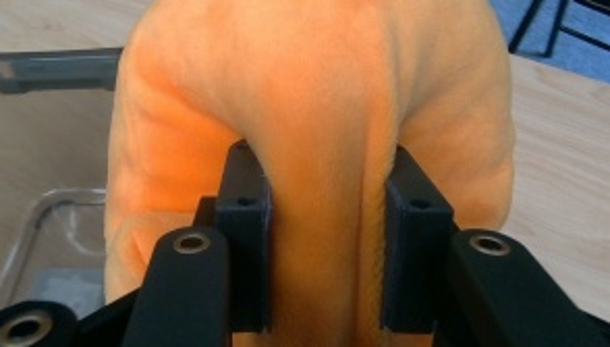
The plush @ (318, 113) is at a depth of 8.1 cm.
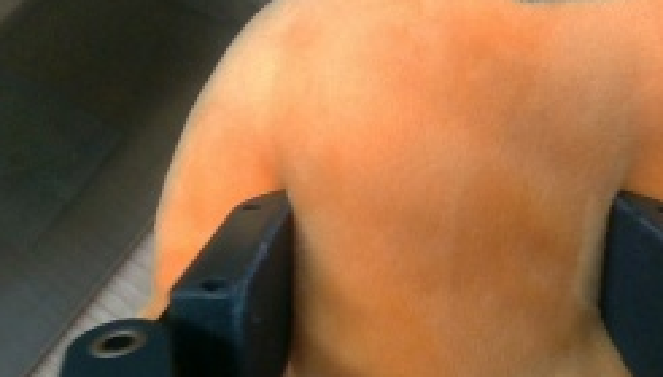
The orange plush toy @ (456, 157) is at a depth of 8.7 cm.
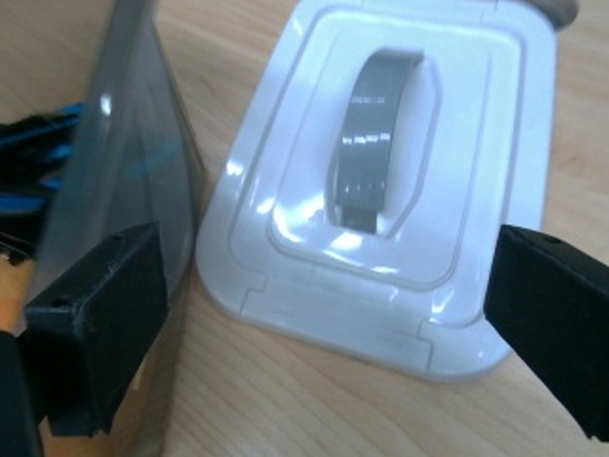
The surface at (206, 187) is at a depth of 24.6 cm.
